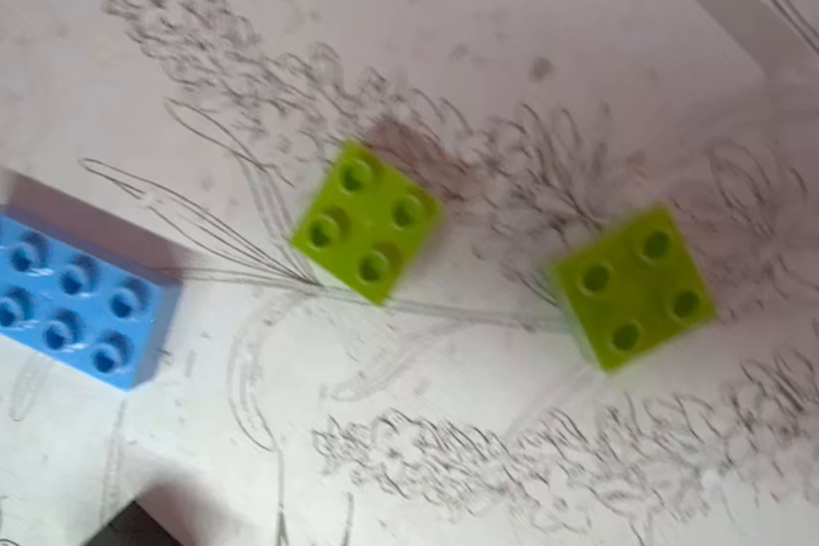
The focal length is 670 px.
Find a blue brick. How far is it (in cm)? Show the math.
Position in the image: (79, 305)
Edge pixels: (35, 349), (80, 245)
Span in pixels = sqrt((80 - 35)**2 + (349 - 245)**2) = 113 px
Physical span ~ 3.1 cm
Distance from the camera = focal length * physical span / span in pixels = 670 * 3.1 / 113 = 18.4 cm
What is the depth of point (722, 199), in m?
0.185
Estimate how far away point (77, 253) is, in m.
0.193
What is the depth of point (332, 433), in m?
0.210
